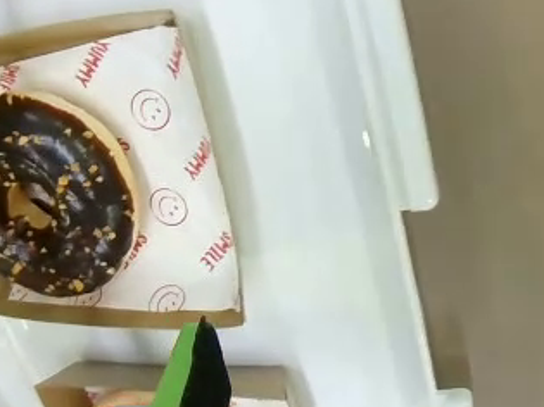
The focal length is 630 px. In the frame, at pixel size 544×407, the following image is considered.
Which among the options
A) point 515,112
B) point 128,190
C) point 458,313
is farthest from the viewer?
point 458,313

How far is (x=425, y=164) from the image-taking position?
0.714 feet

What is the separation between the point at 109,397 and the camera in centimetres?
31.0

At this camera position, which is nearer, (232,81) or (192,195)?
(232,81)

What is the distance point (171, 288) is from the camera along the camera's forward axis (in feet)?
0.936

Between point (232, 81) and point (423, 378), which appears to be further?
point (423, 378)

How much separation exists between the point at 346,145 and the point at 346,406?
0.143 m

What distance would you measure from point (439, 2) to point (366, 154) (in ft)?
0.214

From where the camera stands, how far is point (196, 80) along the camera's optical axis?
24.2 cm

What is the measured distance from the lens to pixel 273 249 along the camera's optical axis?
27.2 centimetres

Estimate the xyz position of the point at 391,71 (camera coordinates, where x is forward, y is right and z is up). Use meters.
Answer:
(0.206, 0.040, 0.044)

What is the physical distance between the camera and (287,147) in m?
0.248

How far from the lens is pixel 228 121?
24.8cm

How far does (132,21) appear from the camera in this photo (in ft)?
0.765

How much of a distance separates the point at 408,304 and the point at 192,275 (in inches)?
3.79

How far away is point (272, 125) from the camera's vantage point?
0.803 feet

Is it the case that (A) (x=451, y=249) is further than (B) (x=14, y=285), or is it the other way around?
(B) (x=14, y=285)

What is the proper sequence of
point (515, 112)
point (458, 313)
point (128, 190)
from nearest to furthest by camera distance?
point (515, 112) < point (128, 190) < point (458, 313)

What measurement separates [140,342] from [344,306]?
4.29 inches

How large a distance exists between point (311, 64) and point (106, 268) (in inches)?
4.80

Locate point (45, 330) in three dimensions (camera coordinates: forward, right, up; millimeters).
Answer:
(328, -125, -71)

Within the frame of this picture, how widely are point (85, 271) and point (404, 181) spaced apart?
0.140 m

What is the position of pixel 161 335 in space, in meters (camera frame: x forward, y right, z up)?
(0.308, -0.056, -0.067)
